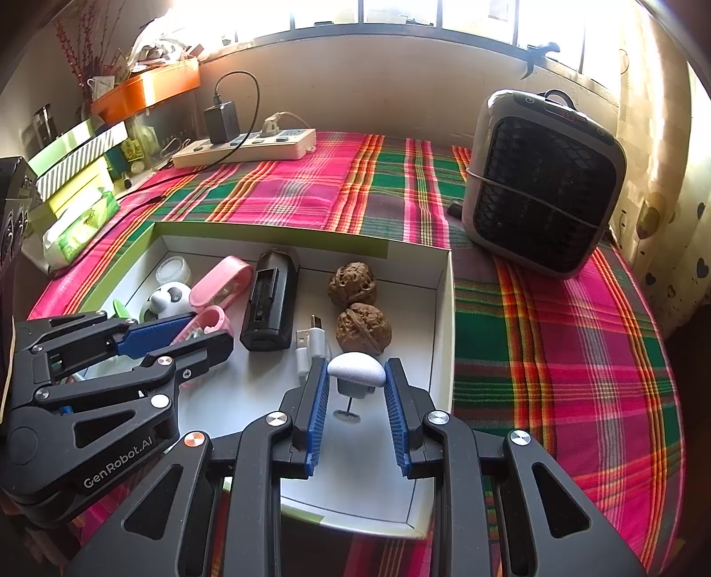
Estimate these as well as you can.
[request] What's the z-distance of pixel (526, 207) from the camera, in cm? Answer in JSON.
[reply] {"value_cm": 16}
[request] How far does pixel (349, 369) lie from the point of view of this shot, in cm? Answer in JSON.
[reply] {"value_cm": 11}
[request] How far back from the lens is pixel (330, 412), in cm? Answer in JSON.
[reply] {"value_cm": 13}
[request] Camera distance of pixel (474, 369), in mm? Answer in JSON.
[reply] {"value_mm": 142}
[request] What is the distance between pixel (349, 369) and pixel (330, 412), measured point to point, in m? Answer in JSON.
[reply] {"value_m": 0.04}
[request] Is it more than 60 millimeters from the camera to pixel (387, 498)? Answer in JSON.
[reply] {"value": true}
